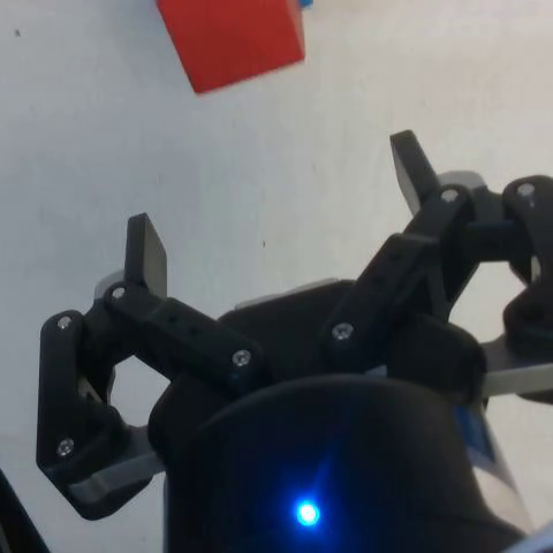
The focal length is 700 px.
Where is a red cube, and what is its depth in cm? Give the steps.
Position in the image: (230, 42)
Endpoints: (174, 47), (304, 47)
Size in the image = 304 - 174 = 130 px
Physical size ≈ 5.1 cm
Depth = focal length * physical size / size in the image = 700 * 5.1 / 130 = 27.5 cm
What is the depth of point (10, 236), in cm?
49.9
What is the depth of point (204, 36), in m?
0.274
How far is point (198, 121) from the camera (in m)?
0.421
